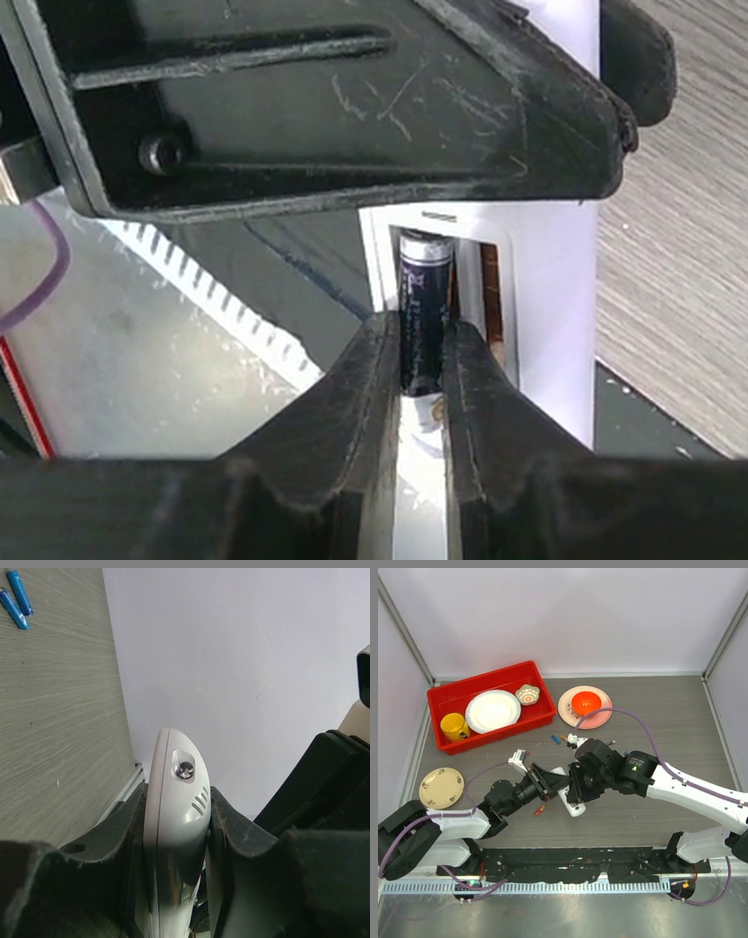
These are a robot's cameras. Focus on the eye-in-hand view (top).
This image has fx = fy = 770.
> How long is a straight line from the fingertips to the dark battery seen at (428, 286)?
0.6 in
